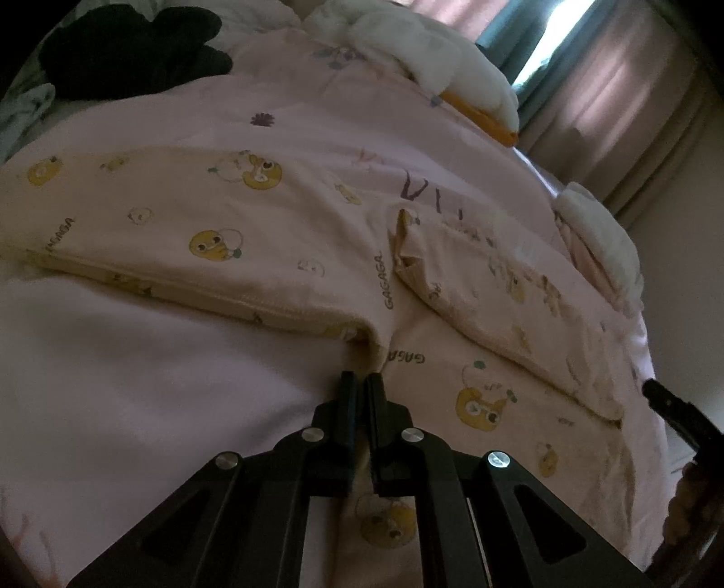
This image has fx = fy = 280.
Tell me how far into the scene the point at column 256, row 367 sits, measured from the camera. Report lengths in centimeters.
8.8
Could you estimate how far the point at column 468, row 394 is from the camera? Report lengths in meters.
0.122
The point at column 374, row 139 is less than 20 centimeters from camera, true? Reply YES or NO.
NO
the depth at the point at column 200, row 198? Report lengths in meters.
0.116
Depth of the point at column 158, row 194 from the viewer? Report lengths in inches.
4.1
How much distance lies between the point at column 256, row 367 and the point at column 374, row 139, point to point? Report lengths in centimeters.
30.3
